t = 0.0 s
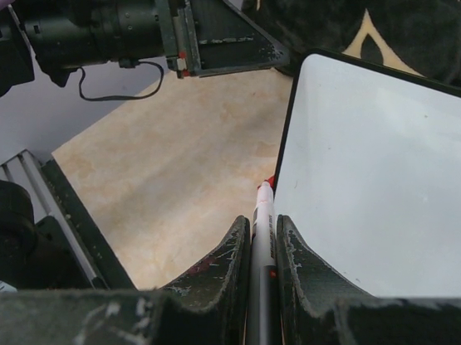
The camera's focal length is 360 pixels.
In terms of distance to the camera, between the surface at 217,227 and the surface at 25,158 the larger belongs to the surface at 25,158.
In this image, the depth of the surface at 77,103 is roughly 71 cm.
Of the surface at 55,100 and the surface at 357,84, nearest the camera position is the surface at 357,84.
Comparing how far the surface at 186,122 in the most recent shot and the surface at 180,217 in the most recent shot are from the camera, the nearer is the surface at 180,217 in the most recent shot.
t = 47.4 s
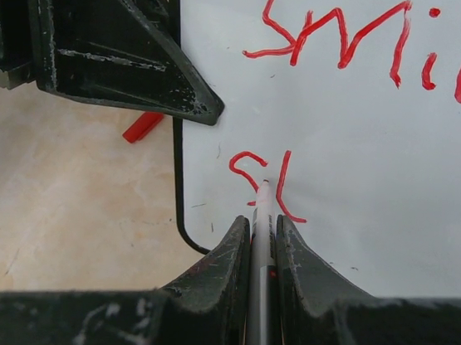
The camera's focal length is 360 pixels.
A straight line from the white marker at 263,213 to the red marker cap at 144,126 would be 20 cm long.
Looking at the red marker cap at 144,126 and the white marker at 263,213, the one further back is the red marker cap.
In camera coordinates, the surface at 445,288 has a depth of 18 cm.
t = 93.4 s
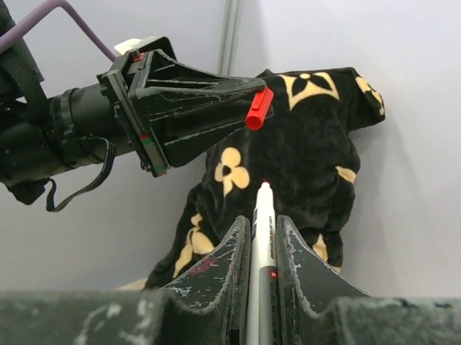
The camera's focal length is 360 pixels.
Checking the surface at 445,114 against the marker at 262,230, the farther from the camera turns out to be the surface at 445,114.
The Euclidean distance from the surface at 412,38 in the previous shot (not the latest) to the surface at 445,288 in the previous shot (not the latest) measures 14 cm.
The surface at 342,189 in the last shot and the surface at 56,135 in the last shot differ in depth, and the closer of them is the surface at 56,135 in the last shot.
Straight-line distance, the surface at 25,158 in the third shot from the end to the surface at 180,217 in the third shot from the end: 37 cm.
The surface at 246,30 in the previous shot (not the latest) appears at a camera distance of 17 cm.
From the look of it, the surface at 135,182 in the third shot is 85 cm from the camera.
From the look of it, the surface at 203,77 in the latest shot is 27 cm from the camera.
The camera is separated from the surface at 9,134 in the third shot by 28 cm.
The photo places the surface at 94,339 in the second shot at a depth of 3 cm.
